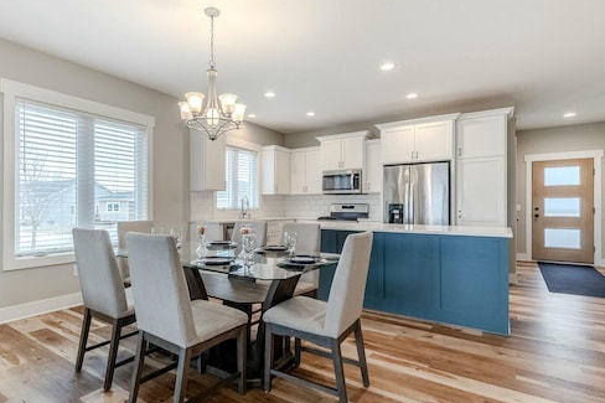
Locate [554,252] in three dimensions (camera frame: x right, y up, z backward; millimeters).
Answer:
(4841, -1000, -7169)

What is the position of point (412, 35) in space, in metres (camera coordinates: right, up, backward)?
(0.96, 1.48, -3.19)

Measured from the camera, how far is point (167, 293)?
1589mm

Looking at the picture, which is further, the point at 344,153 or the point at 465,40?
the point at 344,153

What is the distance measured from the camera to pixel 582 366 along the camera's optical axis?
8.37 ft

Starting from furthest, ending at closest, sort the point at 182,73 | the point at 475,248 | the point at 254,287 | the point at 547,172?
the point at 547,172, the point at 182,73, the point at 475,248, the point at 254,287

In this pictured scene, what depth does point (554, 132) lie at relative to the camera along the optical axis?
716 centimetres

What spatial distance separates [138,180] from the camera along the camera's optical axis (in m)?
4.16

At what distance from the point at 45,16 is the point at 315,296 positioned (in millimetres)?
3134

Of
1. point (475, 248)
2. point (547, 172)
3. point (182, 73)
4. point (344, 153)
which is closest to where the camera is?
point (475, 248)

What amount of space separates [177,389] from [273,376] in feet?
2.22

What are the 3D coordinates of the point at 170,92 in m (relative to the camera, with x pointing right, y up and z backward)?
(-1.79, 1.46, -4.43)

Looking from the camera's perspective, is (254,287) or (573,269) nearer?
(254,287)

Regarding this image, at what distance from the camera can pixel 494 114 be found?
4848 mm

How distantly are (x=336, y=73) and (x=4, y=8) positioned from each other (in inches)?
123

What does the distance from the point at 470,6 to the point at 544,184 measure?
576 cm

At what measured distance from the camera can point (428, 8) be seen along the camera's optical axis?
277 centimetres

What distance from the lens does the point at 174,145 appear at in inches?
181

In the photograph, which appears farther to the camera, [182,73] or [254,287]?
[182,73]

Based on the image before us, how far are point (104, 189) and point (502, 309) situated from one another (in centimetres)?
419

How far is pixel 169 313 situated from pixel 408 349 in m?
1.93

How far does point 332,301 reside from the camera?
5.96 ft

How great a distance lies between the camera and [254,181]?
641cm
